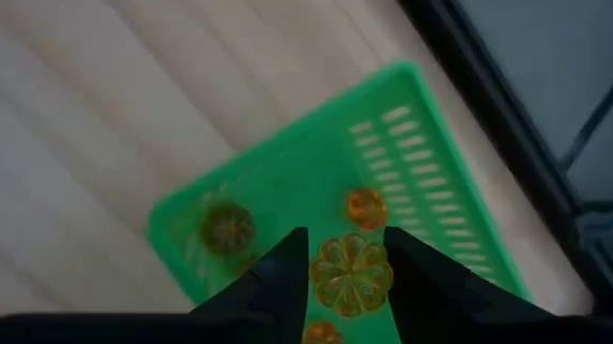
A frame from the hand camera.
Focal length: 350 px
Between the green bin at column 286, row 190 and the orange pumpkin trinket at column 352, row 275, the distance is nine centimetres.
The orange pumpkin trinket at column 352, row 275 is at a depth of nine centimetres.
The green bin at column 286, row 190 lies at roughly seventeen centimetres from the camera.
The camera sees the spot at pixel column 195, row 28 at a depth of sixteen centimetres.
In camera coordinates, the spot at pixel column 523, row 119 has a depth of twenty-two centimetres.
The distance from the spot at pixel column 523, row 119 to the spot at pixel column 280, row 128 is sixteen centimetres.
